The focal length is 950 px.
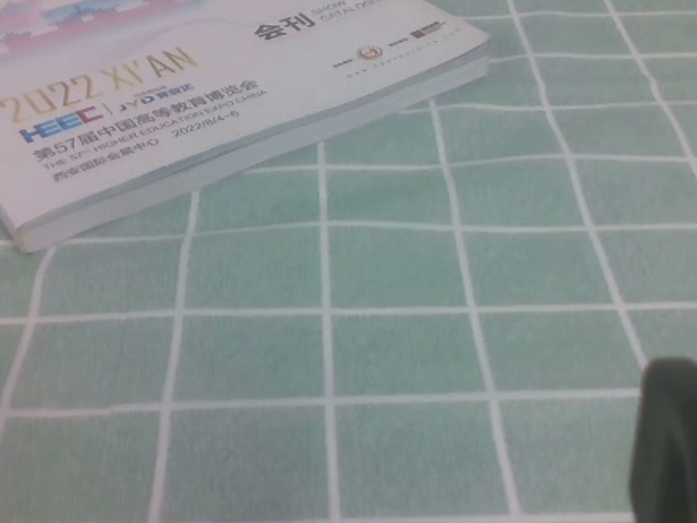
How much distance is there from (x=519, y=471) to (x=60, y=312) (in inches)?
5.85

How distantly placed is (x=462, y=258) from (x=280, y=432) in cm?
9.4

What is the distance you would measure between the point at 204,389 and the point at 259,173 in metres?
0.107

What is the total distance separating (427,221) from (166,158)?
0.323 ft

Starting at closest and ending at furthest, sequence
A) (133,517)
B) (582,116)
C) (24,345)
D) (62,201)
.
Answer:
(133,517)
(24,345)
(62,201)
(582,116)

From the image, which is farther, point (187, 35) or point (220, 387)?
point (187, 35)

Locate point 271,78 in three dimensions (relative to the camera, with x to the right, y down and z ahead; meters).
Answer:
(-0.032, -0.076, 0.393)

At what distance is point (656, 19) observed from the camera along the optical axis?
454 millimetres

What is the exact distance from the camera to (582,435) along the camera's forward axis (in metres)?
0.270

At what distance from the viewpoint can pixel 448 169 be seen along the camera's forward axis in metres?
0.363

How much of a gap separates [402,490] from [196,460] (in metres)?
0.056

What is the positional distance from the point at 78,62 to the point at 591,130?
21.5cm

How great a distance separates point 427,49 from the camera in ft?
1.347

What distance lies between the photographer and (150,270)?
0.317 metres

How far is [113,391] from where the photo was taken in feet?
0.911

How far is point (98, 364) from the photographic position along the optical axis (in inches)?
11.24

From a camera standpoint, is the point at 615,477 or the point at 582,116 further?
the point at 582,116

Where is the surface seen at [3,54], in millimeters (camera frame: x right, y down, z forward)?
(-148, -89, 409)

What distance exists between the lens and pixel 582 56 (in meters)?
0.429

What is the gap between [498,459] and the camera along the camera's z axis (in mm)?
263

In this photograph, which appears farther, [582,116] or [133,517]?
[582,116]

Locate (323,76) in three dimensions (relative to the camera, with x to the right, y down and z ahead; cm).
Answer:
(-1.0, -7.7, 39.4)

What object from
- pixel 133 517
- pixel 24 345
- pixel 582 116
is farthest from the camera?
pixel 582 116
